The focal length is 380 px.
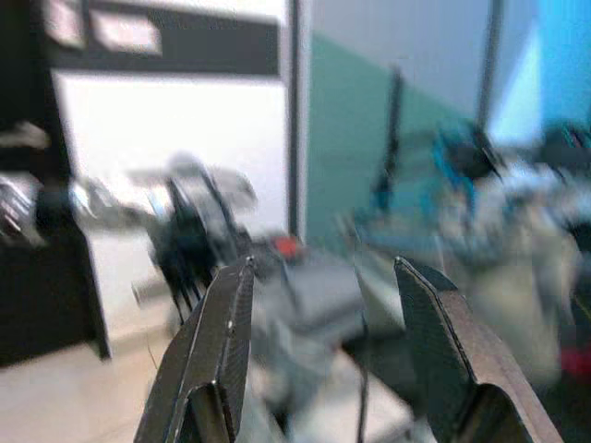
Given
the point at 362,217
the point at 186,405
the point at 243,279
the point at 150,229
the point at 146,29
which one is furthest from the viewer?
the point at 146,29

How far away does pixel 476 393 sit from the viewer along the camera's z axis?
67 millimetres

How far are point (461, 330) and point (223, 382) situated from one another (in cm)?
4.9

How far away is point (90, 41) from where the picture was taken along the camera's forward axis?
1.01 meters

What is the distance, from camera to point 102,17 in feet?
3.32

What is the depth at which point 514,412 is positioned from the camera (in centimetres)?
6.3

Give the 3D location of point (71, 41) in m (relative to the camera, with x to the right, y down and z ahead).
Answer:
(-0.603, -0.466, 0.991)

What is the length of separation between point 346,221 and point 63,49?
0.91m

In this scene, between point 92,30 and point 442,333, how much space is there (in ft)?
4.00

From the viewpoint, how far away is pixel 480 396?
2.64 inches

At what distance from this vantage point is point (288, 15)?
4.259 feet

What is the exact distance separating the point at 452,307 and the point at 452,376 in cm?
1.5

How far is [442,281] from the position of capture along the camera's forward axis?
0.09 m

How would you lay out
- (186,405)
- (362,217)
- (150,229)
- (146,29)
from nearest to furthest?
(186,405) < (150,229) < (362,217) < (146,29)

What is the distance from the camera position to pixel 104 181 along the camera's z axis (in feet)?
1.36

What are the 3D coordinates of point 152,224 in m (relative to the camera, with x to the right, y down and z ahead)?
(-0.142, 0.011, 0.367)

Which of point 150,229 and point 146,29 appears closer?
point 150,229

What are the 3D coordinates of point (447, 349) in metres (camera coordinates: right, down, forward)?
(0.031, 0.028, 0.075)

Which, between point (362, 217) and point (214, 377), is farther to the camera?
point (362, 217)

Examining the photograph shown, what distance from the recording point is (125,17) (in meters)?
1.04

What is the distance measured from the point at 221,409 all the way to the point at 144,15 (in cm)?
123.9

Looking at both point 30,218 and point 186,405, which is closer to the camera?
point 186,405

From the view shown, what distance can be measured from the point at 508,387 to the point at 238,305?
0.06 meters
